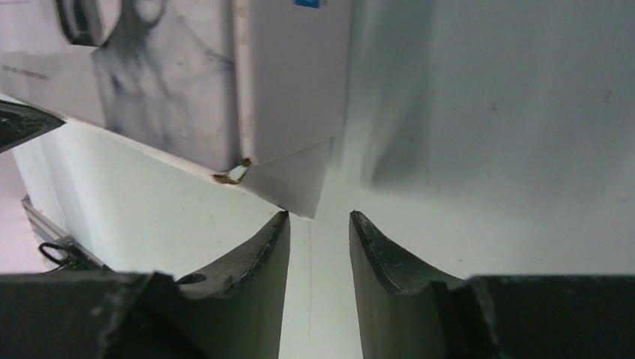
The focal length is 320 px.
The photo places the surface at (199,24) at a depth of 9cm.
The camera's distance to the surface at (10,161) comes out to 63cm.
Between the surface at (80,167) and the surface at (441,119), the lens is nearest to the surface at (441,119).
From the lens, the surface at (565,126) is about 10cm away.
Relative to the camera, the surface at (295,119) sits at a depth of 12cm.
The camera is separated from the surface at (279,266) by 12cm.
